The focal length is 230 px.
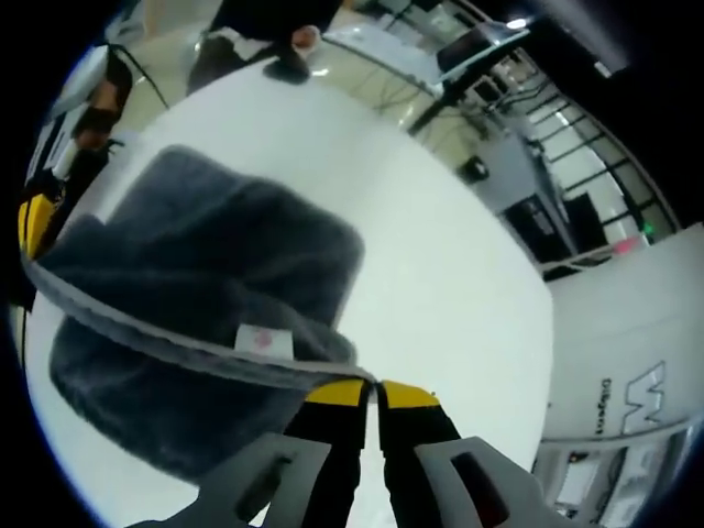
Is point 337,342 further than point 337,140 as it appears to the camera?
No

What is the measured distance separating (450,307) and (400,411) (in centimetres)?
30.9

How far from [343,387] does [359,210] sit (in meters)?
0.266

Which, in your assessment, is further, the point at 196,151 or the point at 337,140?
the point at 337,140

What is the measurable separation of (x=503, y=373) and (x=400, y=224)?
375 mm

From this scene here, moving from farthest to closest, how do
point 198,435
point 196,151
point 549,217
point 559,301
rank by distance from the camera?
point 559,301 → point 549,217 → point 196,151 → point 198,435

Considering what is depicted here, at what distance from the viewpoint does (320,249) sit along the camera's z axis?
26.8cm

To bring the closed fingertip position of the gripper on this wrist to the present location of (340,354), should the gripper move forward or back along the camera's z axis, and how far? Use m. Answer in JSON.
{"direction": "forward", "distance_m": 0.111}

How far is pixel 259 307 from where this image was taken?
202mm

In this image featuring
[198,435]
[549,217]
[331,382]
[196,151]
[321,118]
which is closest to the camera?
[331,382]

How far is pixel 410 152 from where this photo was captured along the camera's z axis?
1.436 ft

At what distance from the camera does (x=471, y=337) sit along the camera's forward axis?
1.222 feet

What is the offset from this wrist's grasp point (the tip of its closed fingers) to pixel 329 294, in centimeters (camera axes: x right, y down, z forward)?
(-5.0, -3.3, 13.2)

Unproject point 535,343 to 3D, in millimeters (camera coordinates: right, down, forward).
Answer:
(491, 201, 524)

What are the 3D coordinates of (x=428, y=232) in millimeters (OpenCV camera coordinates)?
(109, -71, 385)

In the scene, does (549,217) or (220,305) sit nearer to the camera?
(220,305)

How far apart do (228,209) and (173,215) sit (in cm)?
6.6

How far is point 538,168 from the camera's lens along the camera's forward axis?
164.7 centimetres

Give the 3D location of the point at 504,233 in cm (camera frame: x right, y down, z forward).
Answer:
(39.0, -11.3, 56.6)

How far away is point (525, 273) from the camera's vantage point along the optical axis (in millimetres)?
586

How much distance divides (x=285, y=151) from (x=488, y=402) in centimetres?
55.4

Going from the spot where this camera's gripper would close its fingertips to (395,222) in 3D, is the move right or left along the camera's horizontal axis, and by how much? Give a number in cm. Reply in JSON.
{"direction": "right", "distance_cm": 3.6}

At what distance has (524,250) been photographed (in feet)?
6.805

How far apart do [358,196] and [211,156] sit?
218 millimetres

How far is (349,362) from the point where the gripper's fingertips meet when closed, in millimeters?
128

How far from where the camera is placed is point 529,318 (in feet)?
1.748

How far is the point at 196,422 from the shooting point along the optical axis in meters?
0.144
